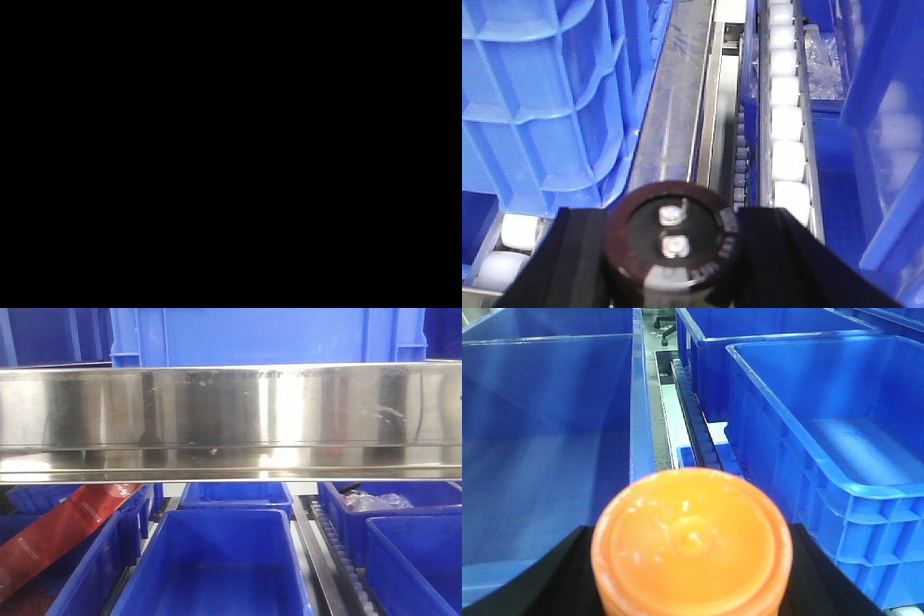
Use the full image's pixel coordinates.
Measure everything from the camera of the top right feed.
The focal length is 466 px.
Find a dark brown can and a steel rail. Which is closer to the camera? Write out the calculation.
Dark brown can: at (673, 242), depth ≈ 9.4 cm
Steel rail: at (677, 84), depth ≈ 33.9 cm
Depths: 9.4 < 33.9
Closer to the camera: dark brown can
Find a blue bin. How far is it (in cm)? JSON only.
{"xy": [513, 47], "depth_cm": 19.1}
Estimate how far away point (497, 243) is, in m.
0.290
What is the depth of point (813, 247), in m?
0.092
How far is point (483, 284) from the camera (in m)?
0.268
